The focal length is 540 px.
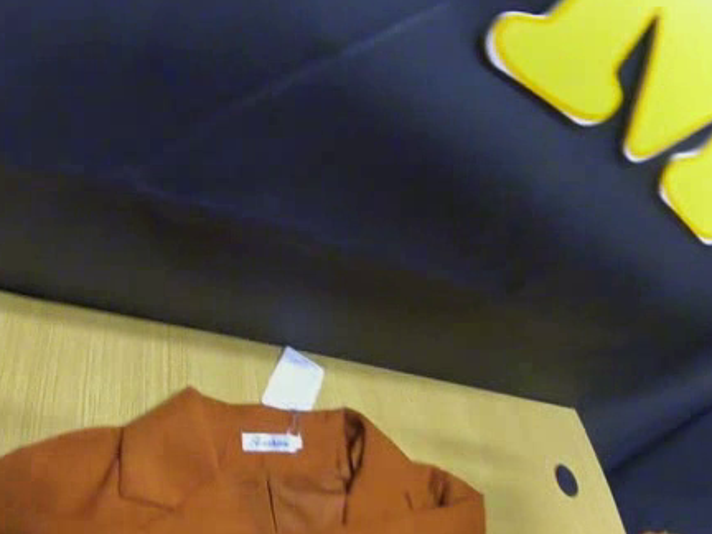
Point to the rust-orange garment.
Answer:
(249, 511)

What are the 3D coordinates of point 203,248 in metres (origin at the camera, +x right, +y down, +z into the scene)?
(-0.104, -0.017, 0.357)

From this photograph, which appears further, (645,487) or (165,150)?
(645,487)

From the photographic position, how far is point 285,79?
282 mm

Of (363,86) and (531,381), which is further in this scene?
(531,381)

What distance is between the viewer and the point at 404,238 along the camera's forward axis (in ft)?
1.253

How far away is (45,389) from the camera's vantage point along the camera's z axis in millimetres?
362

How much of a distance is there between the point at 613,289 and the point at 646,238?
74mm

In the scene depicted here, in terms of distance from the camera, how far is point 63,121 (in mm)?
255

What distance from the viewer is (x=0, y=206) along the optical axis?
28.4cm

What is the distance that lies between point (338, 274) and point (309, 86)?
0.170m

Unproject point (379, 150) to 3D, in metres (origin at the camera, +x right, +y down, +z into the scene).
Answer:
(0.018, -0.083, 0.327)

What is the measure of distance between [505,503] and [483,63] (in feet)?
1.798

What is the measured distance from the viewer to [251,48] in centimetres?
26.4

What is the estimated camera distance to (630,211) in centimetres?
42.5

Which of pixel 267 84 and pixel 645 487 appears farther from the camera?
pixel 645 487

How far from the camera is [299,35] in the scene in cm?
26.7

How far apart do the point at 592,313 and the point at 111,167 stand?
472 millimetres
